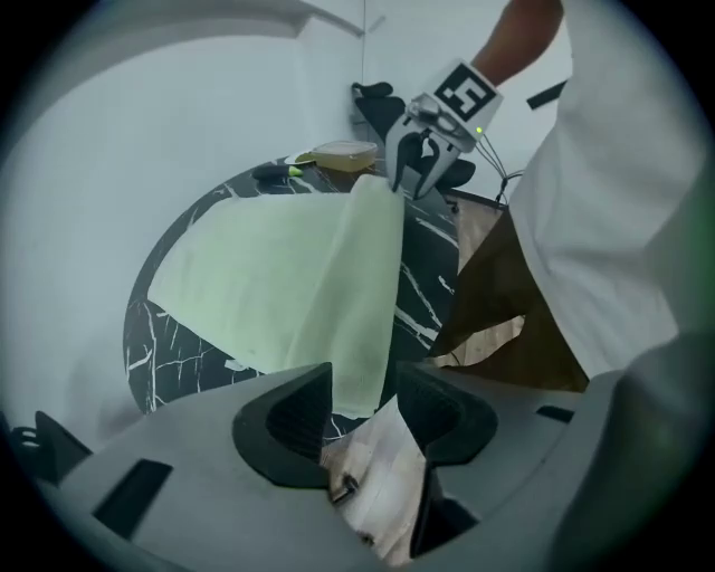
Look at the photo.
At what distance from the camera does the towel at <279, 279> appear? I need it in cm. 20.0
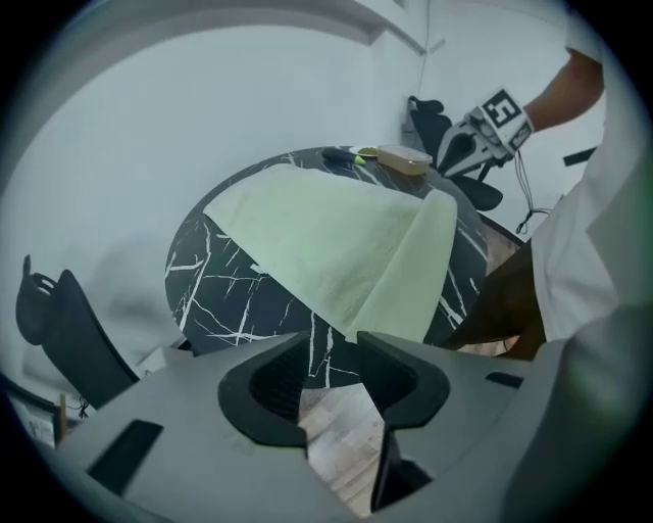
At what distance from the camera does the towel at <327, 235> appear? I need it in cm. 24.7
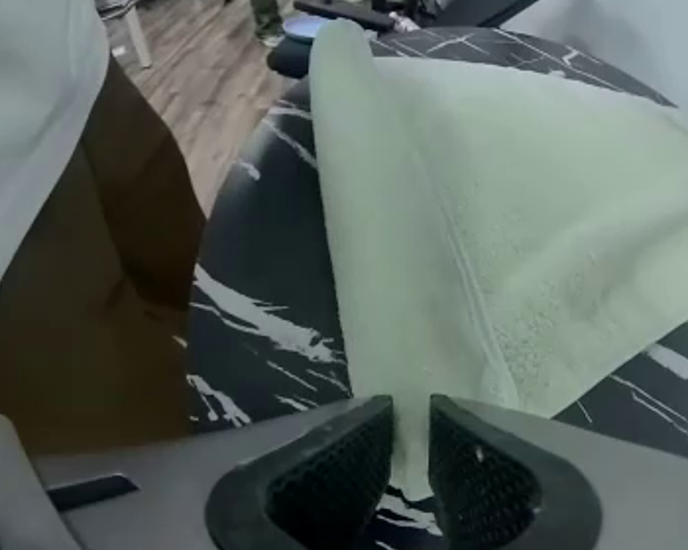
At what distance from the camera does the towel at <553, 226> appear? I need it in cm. 14.9
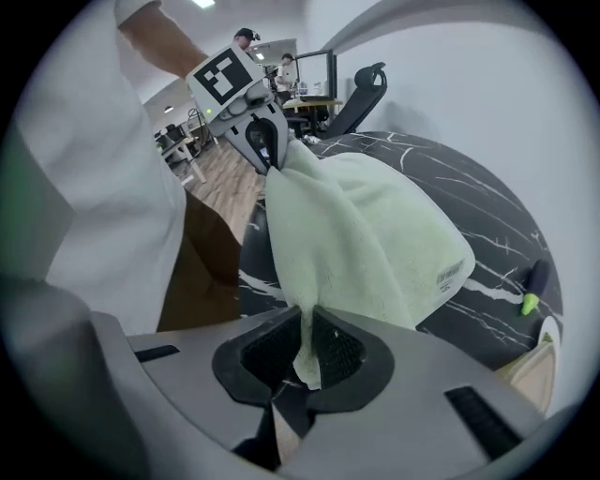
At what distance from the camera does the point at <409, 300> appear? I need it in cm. 11.6
